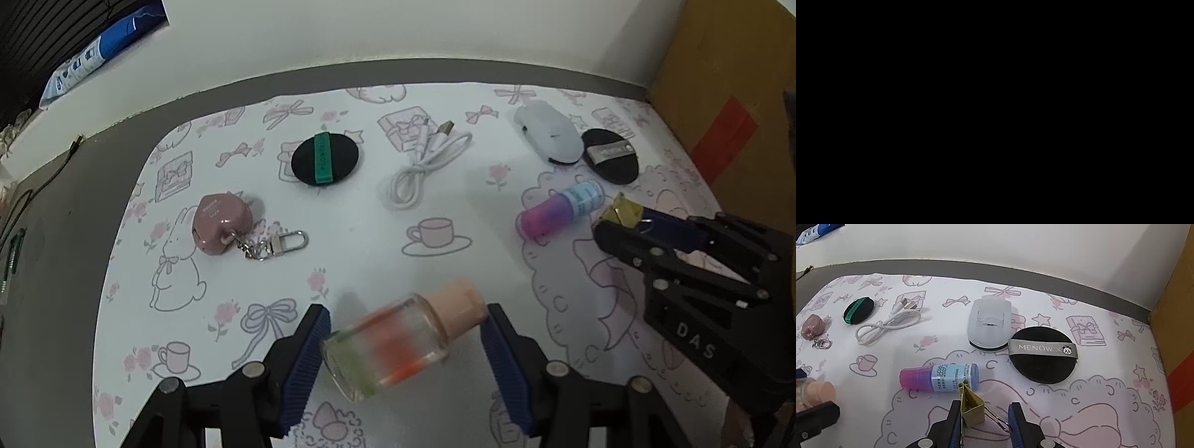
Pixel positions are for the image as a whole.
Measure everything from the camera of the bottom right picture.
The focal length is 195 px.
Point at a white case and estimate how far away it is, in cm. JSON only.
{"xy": [989, 326], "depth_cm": 16.3}
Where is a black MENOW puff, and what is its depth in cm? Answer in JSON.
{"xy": [1043, 354], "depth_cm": 14.1}
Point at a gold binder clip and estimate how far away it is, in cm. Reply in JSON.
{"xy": [972, 408], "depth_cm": 12.5}
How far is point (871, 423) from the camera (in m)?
0.123
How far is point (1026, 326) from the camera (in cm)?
17.8
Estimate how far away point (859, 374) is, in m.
0.147
